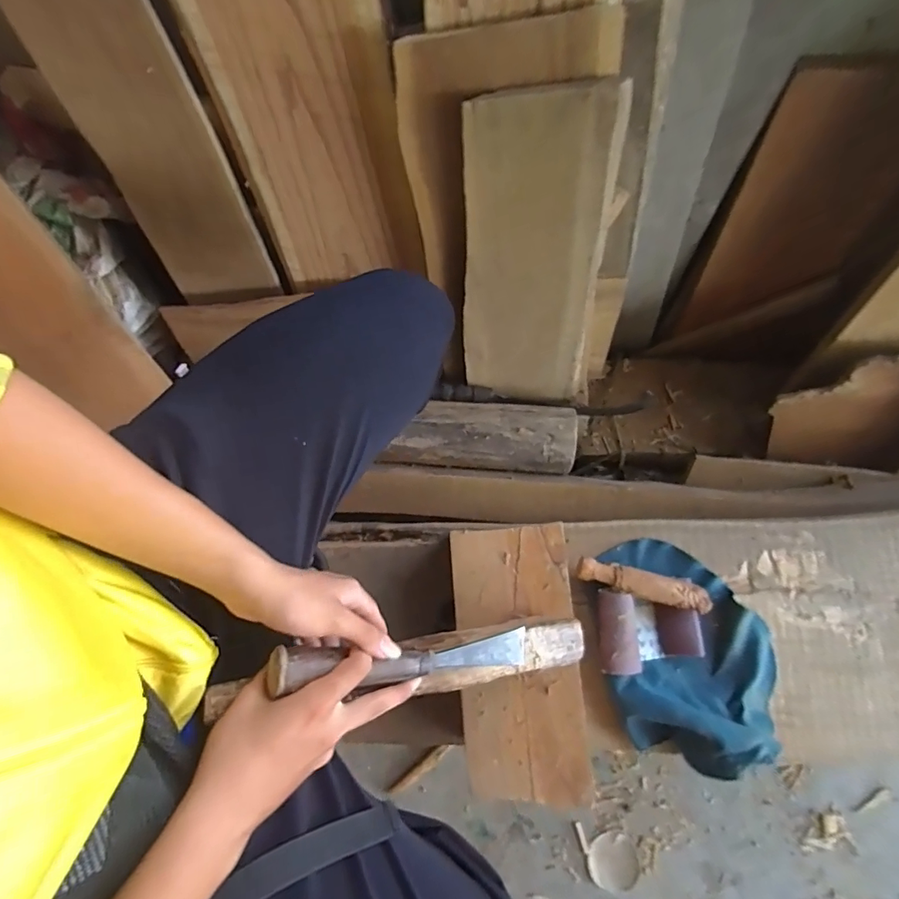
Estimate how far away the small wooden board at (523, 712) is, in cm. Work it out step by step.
Edges: (503, 528), (532, 801)
Physical size: about 33.5 cm
Size in the image = sqrt((532 - 503)^2 + (801 - 528)^2) = 275 px
Focal length: about 480 px
Depth = focal length * physical size / size in the image = 480 * 33.5 / 275 = 58.5 cm
